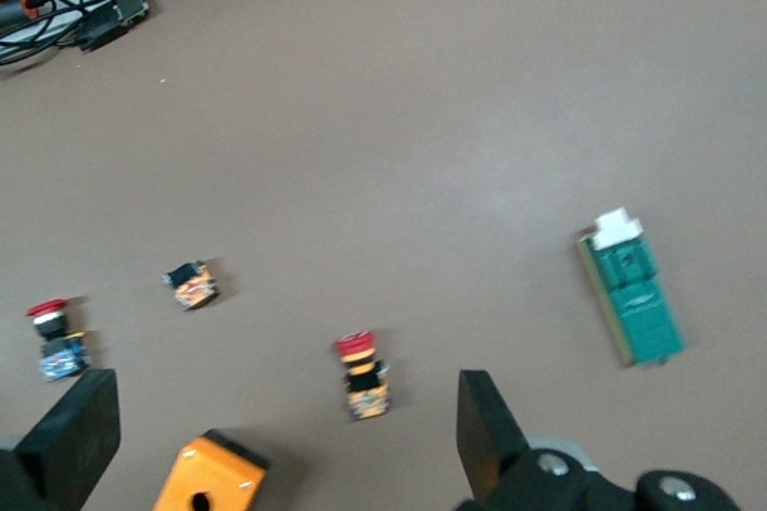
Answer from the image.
Edge to edge, the switch spans 2.2 inches.
Along its longest axis, the switch measures 5.4 inches.
